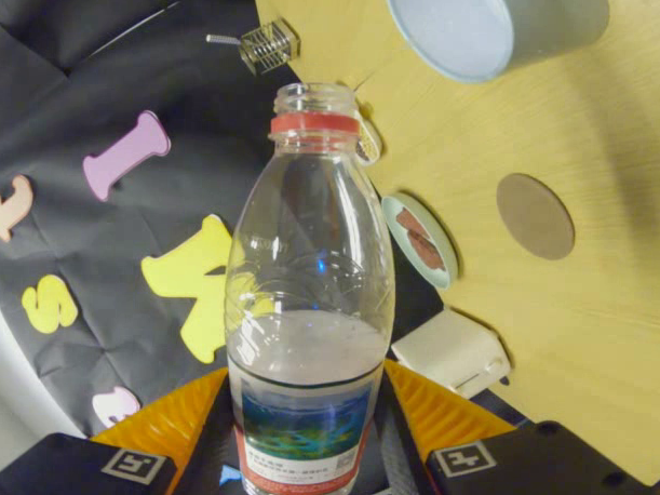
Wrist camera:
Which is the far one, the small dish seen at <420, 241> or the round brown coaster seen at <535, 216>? The small dish
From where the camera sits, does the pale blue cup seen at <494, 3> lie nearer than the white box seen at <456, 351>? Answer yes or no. Yes
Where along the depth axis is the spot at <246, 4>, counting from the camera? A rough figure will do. 79 centimeters
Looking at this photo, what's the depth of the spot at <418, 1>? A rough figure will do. 14 centimeters
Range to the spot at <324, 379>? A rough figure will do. 10 centimeters
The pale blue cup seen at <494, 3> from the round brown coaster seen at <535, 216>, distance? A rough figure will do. 29 centimeters
